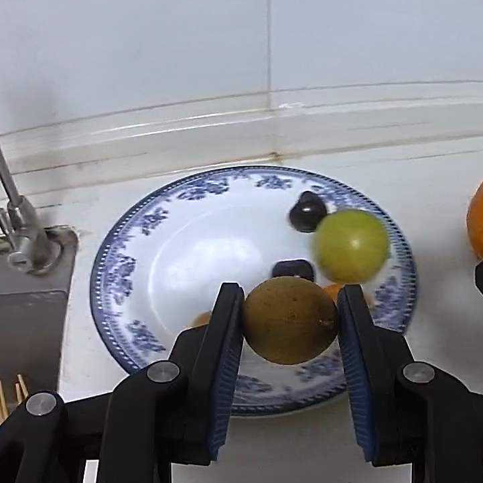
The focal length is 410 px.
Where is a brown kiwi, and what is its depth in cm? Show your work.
Position in the image: (289, 317)
Endpoints: (290, 276), (290, 364)
Apparent size = 364 − 276 = 88 px
Real size ≈ 2.4 cm
Depth = focal length × real size ÷ apparent size = 410 × 2.4 ÷ 88 = 11.2 cm
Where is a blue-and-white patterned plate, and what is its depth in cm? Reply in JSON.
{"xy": [207, 230], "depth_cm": 30.5}
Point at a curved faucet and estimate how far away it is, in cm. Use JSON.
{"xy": [35, 254], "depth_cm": 27.5}
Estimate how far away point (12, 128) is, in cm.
31.6
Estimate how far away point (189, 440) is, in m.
0.07
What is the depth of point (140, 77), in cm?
32.8
